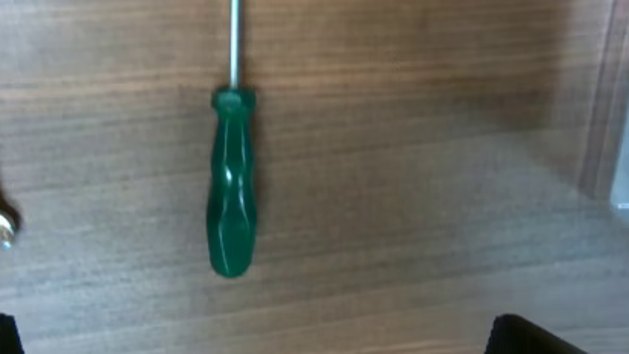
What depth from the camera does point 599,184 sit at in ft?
0.728

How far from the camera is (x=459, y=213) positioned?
214 millimetres

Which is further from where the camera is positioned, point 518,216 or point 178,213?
point 518,216

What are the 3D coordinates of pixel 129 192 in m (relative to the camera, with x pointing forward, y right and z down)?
(0.182, -0.071, 0.006)

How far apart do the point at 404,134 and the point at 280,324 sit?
0.098m

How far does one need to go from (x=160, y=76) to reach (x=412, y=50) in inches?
3.60

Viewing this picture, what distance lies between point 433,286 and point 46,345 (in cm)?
17.0

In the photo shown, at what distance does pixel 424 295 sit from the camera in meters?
0.227

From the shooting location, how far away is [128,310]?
201 millimetres

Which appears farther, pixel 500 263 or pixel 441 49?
pixel 500 263

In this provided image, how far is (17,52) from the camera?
0.156 m

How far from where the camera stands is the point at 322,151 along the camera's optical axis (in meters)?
0.191

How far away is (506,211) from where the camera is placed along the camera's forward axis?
21.8cm

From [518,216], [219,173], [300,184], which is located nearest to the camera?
[219,173]

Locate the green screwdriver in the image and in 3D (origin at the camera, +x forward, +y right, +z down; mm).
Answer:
(231, 201), at (174, -30, 9)

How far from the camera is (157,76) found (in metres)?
0.168

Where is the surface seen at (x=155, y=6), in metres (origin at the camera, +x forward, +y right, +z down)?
(0.160, -0.054, -0.057)
